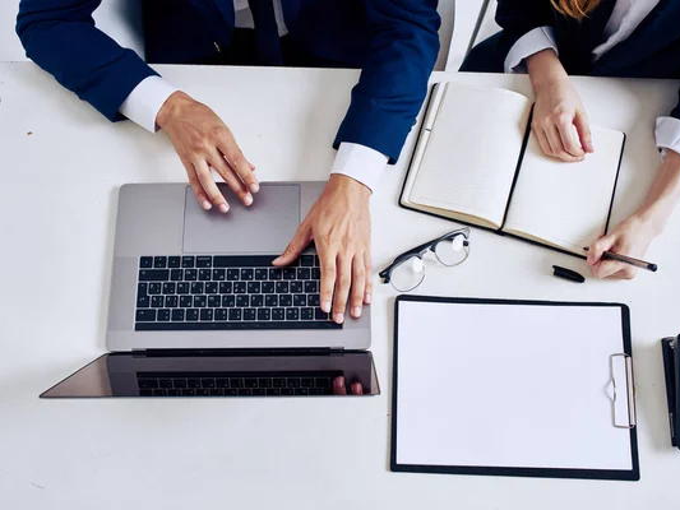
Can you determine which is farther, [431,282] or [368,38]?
[368,38]

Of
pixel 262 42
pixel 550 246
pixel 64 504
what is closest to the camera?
pixel 64 504

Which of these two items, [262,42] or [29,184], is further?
[262,42]

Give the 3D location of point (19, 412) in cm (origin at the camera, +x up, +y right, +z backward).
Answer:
(-22, -46, -75)

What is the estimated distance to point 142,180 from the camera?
87cm

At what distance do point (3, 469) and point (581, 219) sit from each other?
926mm

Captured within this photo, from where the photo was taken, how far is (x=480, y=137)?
2.85 ft

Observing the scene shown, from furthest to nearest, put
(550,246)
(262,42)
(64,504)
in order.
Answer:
(262,42), (550,246), (64,504)

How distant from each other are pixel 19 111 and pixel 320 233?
0.58m

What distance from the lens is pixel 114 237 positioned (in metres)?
0.83

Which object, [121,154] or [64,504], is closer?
[64,504]

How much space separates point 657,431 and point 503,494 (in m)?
0.25

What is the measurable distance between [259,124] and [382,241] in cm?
30

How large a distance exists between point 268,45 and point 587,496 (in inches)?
37.9

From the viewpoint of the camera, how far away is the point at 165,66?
3.09 feet

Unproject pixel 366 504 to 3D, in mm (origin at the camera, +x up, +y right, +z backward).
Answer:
(-343, 37, -720)

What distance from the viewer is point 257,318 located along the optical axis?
0.77 metres

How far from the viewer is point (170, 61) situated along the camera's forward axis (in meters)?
1.14

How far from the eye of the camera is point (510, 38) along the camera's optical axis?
1.07 meters

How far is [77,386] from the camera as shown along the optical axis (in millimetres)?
670

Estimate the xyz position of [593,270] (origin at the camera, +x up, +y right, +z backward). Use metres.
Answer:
(-0.02, 0.40, -0.82)

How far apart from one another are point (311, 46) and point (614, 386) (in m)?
0.86

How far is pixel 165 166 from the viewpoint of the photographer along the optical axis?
88 cm
